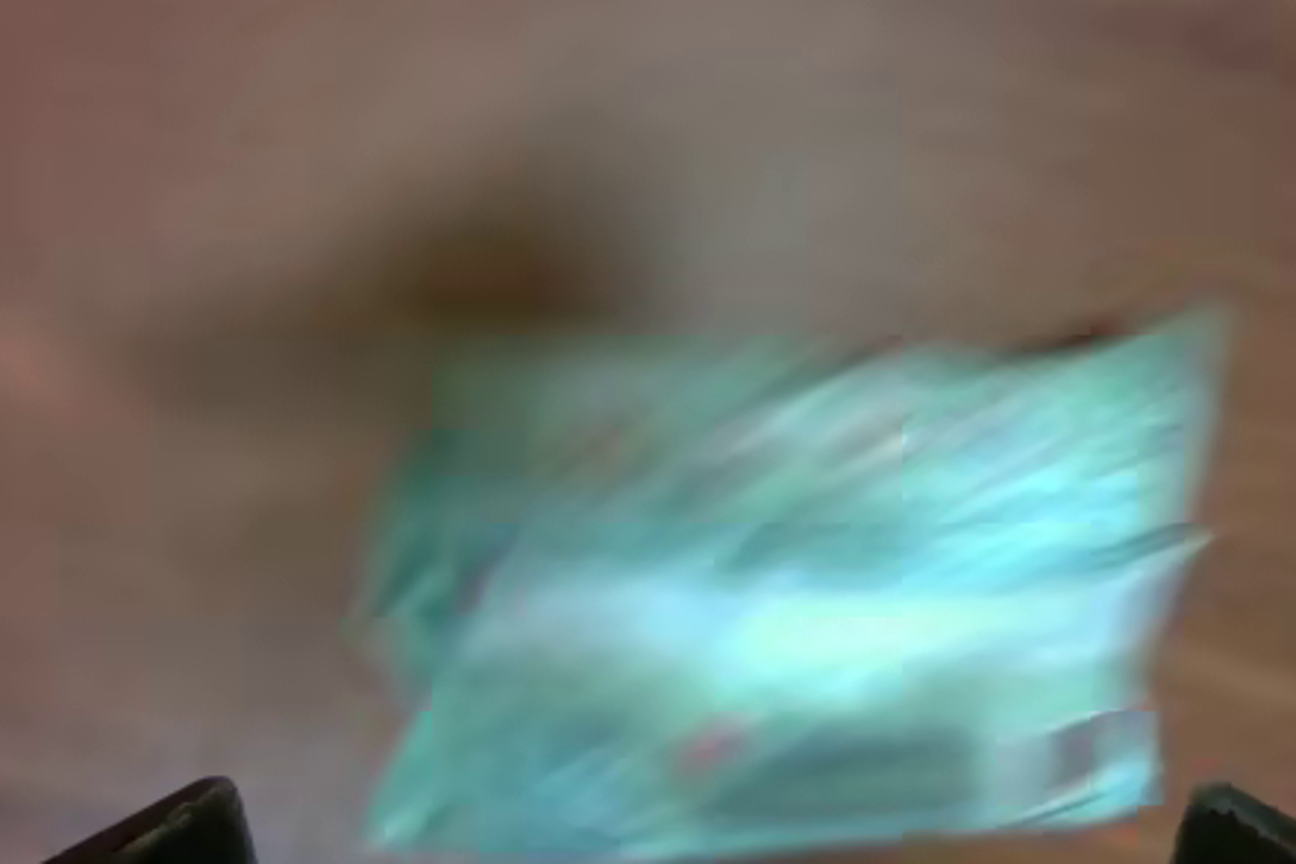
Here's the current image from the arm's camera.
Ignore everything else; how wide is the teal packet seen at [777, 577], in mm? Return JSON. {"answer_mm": 87}
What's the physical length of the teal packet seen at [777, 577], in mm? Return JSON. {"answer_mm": 139}
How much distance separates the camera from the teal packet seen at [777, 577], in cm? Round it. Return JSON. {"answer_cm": 16}
